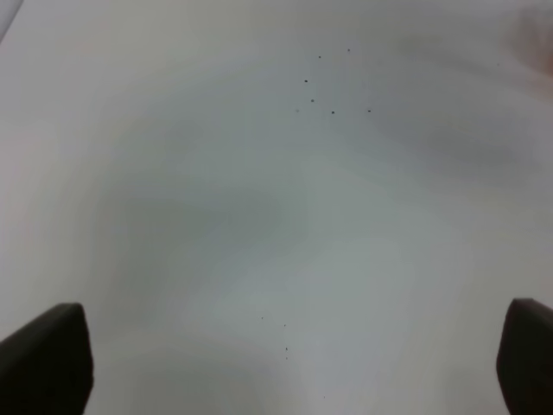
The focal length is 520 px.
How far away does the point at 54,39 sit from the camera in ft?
1.51

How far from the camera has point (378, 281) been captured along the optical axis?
0.35m

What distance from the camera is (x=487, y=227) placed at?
0.37 m

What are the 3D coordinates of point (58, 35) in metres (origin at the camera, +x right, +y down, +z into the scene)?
(-0.195, -0.154, 0.463)

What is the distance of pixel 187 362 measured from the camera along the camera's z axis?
318 mm

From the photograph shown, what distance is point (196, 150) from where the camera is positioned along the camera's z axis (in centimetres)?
40.1

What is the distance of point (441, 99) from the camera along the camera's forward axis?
432 mm

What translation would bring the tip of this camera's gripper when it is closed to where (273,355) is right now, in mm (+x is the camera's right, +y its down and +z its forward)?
(-8, 59, 198)

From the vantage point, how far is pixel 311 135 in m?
0.41

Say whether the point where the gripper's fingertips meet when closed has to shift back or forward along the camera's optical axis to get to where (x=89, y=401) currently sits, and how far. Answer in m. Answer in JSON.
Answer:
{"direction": "back", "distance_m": 0.026}

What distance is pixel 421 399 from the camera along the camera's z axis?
31.0 centimetres

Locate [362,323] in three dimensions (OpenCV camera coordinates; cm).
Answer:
(5.1, 7.2, 33.3)

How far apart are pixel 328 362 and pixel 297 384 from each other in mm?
23

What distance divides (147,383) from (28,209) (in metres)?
0.15

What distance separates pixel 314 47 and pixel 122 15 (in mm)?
177

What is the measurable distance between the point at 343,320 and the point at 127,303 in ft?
0.45

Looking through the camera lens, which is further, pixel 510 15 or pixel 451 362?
pixel 510 15

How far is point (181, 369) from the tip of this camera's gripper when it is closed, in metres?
0.21

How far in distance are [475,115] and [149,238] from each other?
272mm

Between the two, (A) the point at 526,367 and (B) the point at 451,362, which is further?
(B) the point at 451,362

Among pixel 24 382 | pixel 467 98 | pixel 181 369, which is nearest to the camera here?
pixel 24 382

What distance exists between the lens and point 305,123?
0.42 meters

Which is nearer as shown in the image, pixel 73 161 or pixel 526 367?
pixel 526 367

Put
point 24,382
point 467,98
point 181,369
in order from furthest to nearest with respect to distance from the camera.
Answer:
point 467,98 > point 181,369 > point 24,382

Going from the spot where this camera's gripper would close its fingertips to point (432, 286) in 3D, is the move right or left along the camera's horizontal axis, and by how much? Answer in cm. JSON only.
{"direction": "right", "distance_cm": 9.6}

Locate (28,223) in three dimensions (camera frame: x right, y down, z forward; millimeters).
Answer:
(-175, 9, 367)

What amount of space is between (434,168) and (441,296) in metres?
0.10
